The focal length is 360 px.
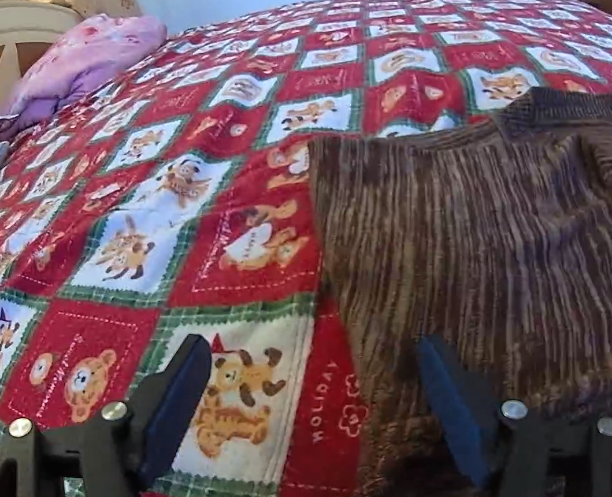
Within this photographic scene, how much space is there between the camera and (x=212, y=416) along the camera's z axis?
5.06 inches

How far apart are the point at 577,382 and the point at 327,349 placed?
9.9cm

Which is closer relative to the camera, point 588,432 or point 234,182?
point 588,432

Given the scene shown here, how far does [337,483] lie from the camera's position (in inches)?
3.94

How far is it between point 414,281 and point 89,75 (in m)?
1.00

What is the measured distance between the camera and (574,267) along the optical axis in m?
0.12

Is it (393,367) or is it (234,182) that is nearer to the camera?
(393,367)

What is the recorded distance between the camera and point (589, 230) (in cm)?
12.6

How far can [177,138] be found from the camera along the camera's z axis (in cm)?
33.1

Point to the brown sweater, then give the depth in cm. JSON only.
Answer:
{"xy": [526, 246], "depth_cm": 13.0}

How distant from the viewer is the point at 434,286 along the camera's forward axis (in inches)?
5.08

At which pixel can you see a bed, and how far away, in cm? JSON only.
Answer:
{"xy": [219, 96], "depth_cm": 38.2}

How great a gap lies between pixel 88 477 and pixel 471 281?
136mm

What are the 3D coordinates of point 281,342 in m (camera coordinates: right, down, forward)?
(-0.010, 0.040, 0.147)

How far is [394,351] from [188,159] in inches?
9.40

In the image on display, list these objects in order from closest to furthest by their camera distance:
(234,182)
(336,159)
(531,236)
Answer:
(531,236), (336,159), (234,182)

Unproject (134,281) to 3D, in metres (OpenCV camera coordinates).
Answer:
(-0.102, 0.020, 0.192)

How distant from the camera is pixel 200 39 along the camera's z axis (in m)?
0.83

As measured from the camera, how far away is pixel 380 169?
0.18 meters
